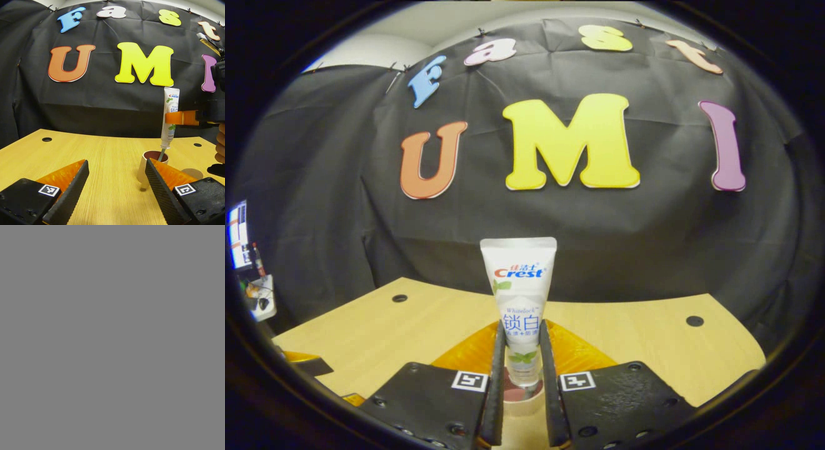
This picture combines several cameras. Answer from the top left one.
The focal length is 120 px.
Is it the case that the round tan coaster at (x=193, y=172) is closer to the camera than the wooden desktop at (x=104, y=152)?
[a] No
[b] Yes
b
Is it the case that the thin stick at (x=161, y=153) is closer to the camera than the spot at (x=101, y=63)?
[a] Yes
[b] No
a
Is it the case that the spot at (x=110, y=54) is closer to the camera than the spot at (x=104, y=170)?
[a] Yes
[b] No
b
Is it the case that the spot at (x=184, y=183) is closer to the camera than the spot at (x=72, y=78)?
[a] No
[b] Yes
b
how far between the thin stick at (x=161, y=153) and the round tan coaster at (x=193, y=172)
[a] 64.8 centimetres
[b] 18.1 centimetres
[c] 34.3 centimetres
b
